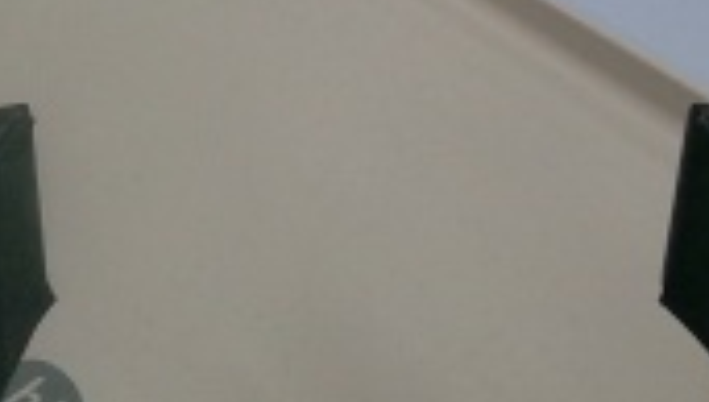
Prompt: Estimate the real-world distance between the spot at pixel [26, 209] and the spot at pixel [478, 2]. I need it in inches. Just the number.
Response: 8.7

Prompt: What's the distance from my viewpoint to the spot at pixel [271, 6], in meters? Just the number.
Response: 0.295

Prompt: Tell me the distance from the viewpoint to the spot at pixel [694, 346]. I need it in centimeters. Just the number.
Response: 20.2

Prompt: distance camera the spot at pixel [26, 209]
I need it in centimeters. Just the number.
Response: 9.3

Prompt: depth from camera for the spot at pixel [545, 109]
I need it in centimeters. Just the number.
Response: 25.6

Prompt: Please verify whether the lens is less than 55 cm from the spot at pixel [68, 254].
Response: Yes.

